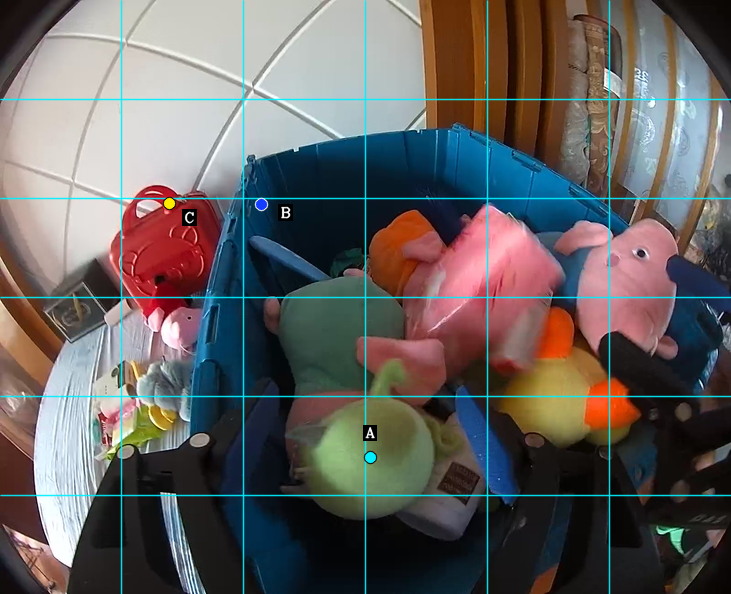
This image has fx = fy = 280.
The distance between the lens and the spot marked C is 18.6 inches.
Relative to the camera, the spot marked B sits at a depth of 13.3 inches.
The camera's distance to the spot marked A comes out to 3.9 inches.
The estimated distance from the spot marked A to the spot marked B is 13.3 inches.
